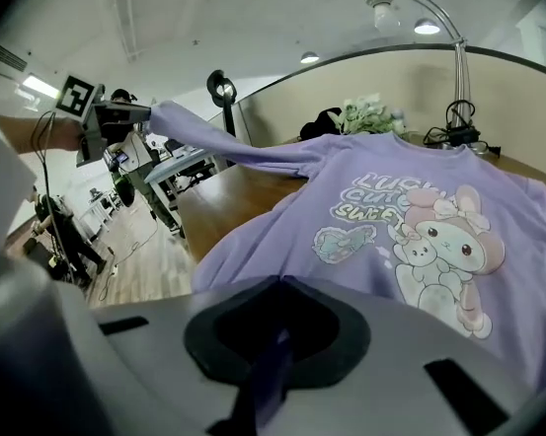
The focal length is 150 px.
Is the spot at x=411, y=157 nearer the camera than the spot at x=164, y=234, or is it the reverse? Answer: The spot at x=411, y=157
Which is nearer to the camera, would you say: the spot at x=269, y=165 or the spot at x=169, y=181? Answer: The spot at x=269, y=165
Report the depth value at the spot at x=406, y=185. Roughly is fine. Spell it out. Answer: One hundred forty millimetres
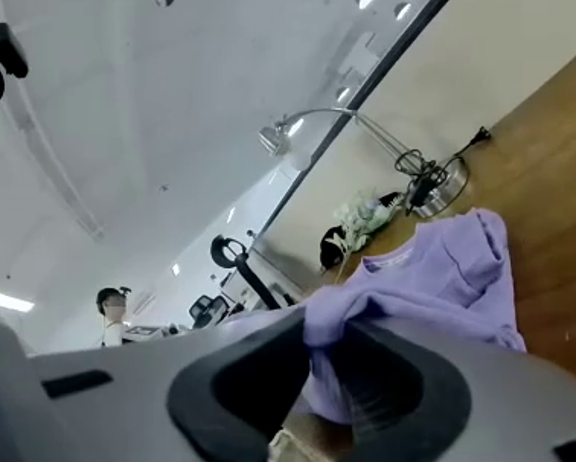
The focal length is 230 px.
Is the spot at x=523, y=224 nearer the camera than the spot at x=166, y=54, or is it the reverse? Answer: The spot at x=523, y=224
Which is nearer to the camera, would you say: the spot at x=124, y=116 or the spot at x=454, y=26? Answer: The spot at x=454, y=26
Report the depth value at the spot at x=457, y=200. Roughly is fine. Spell it out. Answer: Three hundred thirty millimetres
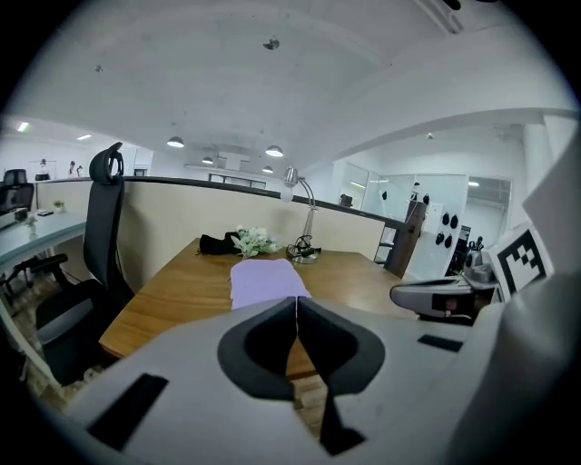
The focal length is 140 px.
Is the spot at x=228, y=151 nearer the camera than the spot at x=269, y=196, or is it the reverse? Answer: The spot at x=269, y=196
Which is nearer to the camera, would you say: the spot at x=410, y=245 or the spot at x=337, y=165? Answer: The spot at x=410, y=245
Report the depth value at the spot at x=349, y=145. Roughly is fine. Spell it out. Answer: Two thousand two hundred thirteen millimetres
